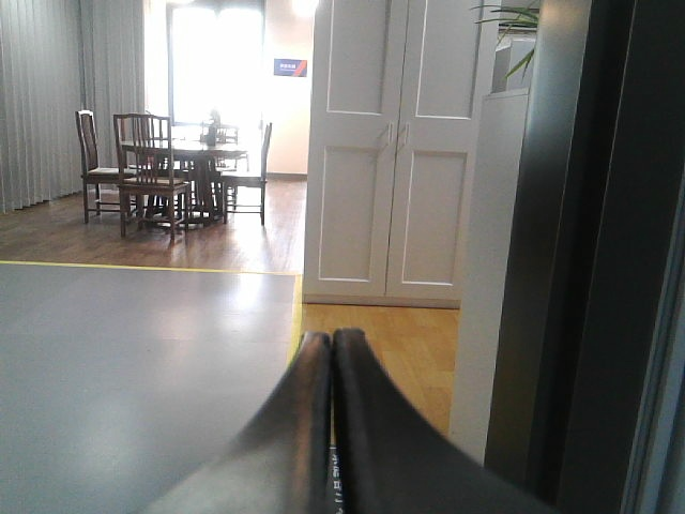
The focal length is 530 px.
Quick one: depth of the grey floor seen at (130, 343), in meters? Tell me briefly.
About 2.33 meters.
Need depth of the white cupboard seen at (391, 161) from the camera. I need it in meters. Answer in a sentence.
The white cupboard seen at (391, 161) sits about 2.55 meters away.
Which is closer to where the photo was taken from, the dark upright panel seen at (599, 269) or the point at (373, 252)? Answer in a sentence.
I'd say the dark upright panel seen at (599, 269).
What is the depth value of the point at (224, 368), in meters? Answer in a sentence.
It's 2.10 meters away.
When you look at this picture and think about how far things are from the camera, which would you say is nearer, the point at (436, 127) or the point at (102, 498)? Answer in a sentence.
That's the point at (102, 498).
